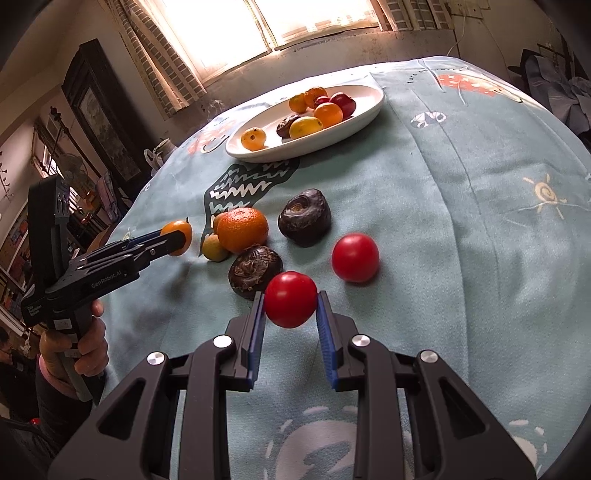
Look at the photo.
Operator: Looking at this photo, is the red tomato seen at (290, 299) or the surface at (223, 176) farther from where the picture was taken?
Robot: the surface at (223, 176)
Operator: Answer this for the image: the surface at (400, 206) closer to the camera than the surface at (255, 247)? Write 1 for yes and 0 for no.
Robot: 1
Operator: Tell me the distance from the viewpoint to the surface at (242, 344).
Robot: about 7.6 cm
